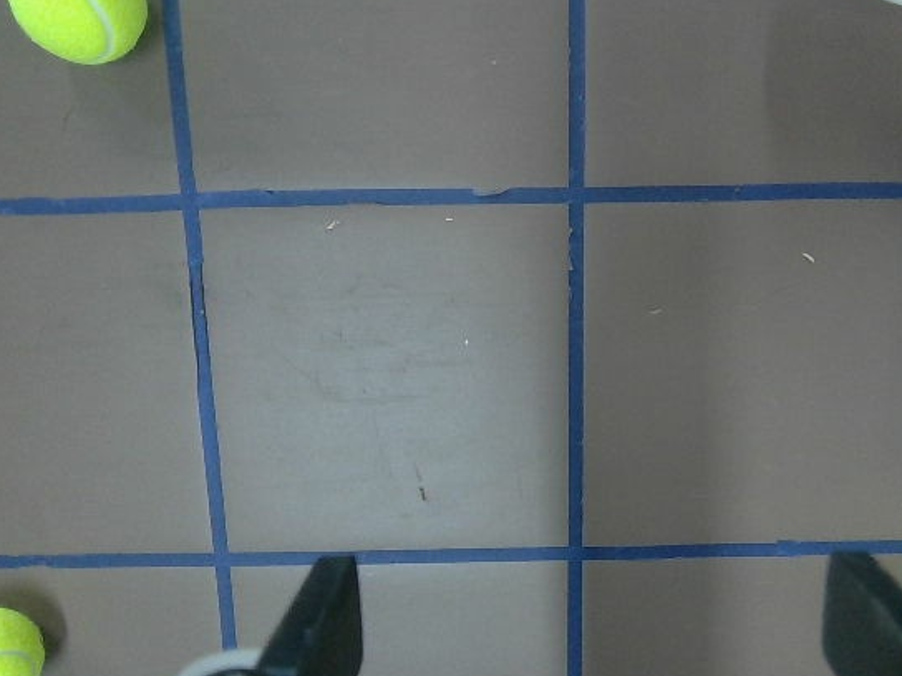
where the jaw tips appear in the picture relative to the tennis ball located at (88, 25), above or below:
below
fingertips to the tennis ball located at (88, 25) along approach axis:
28.7 centimeters
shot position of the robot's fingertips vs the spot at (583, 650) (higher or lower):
higher
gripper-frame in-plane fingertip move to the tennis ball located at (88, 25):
25.6 centimeters to the left and 17.1 centimeters up
